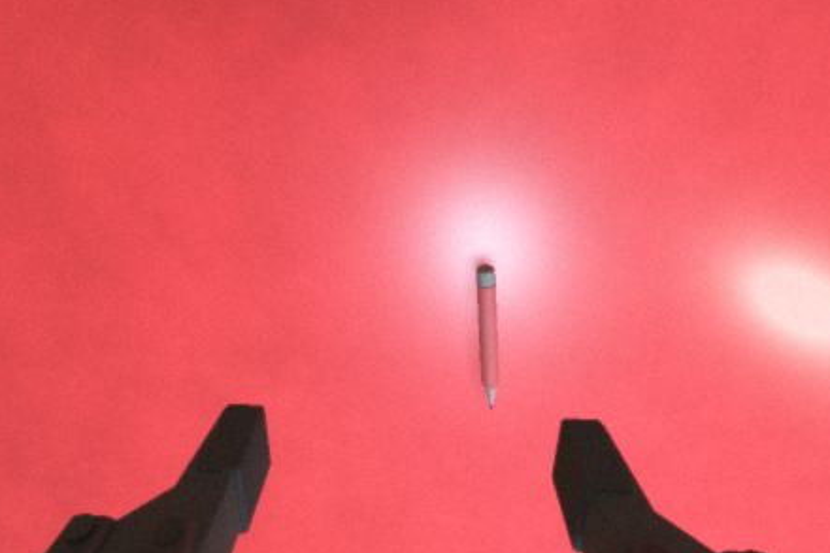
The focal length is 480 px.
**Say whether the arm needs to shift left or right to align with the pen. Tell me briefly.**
Right!

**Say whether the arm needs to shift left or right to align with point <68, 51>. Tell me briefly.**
Left!

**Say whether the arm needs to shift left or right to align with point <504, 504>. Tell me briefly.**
Right!

